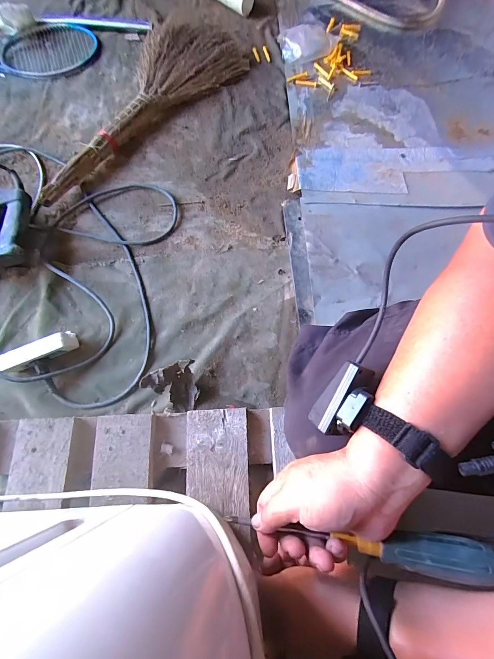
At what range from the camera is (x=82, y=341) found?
24.39 inches

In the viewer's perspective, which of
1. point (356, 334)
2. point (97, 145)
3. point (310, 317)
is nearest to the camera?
point (356, 334)

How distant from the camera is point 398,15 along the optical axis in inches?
36.52

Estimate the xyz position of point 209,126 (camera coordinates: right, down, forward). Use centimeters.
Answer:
(-10.1, -54.0, 82.1)

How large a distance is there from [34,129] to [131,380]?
2.403 ft

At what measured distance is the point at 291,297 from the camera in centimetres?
65.3

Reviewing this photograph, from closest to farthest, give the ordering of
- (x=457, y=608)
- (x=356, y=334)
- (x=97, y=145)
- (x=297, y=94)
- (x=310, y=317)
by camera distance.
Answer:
(x=457, y=608), (x=356, y=334), (x=310, y=317), (x=97, y=145), (x=297, y=94)

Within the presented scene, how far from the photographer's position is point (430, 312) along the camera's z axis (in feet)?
0.840

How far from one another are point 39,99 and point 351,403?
3.700 ft

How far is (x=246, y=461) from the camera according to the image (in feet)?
1.376

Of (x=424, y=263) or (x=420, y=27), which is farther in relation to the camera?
(x=420, y=27)

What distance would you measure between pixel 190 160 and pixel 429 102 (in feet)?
2.170

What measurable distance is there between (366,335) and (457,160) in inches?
27.92

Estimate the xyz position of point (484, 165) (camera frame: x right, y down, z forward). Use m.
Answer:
(0.582, -0.401, 0.754)

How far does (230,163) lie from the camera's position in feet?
2.550

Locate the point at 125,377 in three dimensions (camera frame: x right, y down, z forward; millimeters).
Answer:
(-238, 94, 604)

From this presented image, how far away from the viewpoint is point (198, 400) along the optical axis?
575 mm

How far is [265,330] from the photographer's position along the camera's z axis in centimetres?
63.2

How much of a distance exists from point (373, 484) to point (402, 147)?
0.844 m

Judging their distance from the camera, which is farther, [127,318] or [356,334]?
[127,318]

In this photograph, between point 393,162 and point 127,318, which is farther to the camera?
point 393,162

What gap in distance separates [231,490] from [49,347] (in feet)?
1.370

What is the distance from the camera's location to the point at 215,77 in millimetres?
842
